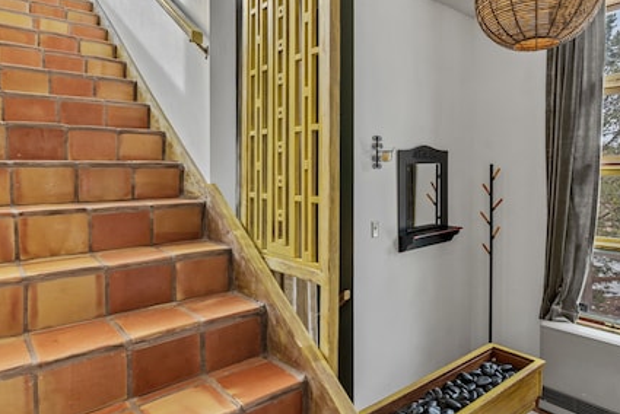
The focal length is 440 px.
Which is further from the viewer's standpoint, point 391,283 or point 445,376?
point 391,283

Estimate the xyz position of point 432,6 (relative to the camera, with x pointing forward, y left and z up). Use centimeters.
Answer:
(324, -96, 157)

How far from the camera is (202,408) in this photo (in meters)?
1.36

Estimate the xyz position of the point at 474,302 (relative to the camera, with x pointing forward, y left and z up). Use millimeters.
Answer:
(3734, -1422, -809)

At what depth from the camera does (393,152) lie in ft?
9.98

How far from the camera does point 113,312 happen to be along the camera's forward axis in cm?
162

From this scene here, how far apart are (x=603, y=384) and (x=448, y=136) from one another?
197 centimetres

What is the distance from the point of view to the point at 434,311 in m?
3.43

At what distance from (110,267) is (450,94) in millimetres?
2805

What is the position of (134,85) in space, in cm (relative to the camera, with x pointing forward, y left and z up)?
(277, 107, 76)

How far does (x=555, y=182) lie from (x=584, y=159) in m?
0.25

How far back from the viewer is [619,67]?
2740 millimetres

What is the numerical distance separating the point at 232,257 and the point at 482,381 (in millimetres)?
1287

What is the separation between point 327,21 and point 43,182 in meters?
1.35

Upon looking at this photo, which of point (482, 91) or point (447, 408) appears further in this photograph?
point (482, 91)

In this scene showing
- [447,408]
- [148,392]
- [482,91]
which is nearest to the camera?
[148,392]

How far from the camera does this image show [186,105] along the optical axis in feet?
7.10

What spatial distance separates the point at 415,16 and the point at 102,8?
2.53m

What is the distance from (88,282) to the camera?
1.57 meters

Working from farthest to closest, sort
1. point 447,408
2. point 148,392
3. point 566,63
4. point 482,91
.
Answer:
point 482,91, point 566,63, point 447,408, point 148,392

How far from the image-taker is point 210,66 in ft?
6.25

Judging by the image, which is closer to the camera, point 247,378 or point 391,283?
point 247,378

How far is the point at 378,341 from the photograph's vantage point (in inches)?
120
